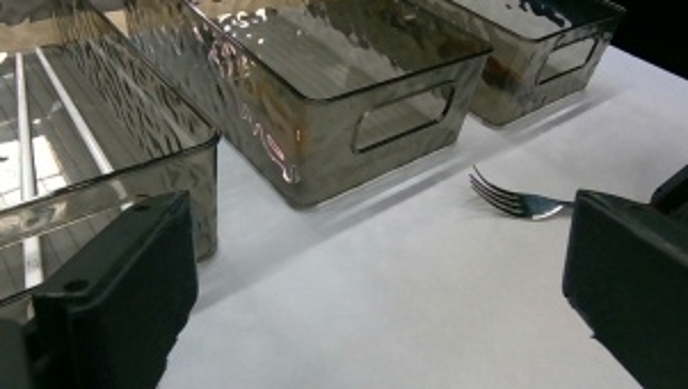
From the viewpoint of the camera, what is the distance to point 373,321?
244 millimetres

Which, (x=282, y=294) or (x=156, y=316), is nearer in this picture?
(x=156, y=316)

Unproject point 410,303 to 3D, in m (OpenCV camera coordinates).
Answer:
(0.034, 0.056, 0.256)

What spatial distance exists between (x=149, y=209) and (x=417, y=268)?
0.665 feet

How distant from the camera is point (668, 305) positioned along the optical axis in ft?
0.235

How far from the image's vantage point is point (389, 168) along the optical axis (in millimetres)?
330

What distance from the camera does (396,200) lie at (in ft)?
1.031

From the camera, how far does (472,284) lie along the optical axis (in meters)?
0.271

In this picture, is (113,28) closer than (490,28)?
Yes

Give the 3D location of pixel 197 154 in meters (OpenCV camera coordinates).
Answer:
(-0.061, -0.017, 0.206)

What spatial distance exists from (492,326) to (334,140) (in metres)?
0.126

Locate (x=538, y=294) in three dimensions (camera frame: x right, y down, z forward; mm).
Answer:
(107, 54, 273)

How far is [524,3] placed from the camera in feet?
1.605

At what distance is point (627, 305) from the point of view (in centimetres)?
7.9

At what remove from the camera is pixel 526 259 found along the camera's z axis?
29.2cm

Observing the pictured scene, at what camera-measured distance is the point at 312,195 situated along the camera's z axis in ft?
0.949

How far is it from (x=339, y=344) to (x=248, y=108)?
146mm

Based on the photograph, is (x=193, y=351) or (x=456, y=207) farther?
(x=456, y=207)

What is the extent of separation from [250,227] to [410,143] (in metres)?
0.118

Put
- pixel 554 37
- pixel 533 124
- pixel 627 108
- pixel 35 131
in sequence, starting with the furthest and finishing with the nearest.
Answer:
pixel 627 108
pixel 533 124
pixel 554 37
pixel 35 131

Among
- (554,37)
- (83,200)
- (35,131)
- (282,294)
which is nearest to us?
(83,200)

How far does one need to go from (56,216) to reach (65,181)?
11.7 cm

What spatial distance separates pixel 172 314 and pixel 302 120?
173 millimetres
